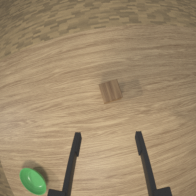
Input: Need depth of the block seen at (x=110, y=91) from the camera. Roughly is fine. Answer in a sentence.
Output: Seen from the camera, the block seen at (x=110, y=91) lies at a depth of 24 cm.
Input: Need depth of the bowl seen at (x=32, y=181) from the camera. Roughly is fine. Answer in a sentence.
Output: Seen from the camera, the bowl seen at (x=32, y=181) lies at a depth of 26 cm.
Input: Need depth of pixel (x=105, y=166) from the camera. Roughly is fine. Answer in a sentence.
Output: Seen from the camera, pixel (x=105, y=166) lies at a depth of 26 cm.
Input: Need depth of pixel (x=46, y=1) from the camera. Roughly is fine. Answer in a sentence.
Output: Seen from the camera, pixel (x=46, y=1) lies at a depth of 134 cm.
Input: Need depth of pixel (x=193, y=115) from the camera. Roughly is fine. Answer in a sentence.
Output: Seen from the camera, pixel (x=193, y=115) lies at a depth of 26 cm.
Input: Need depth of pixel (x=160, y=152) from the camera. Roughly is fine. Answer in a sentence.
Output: Seen from the camera, pixel (x=160, y=152) lies at a depth of 25 cm.
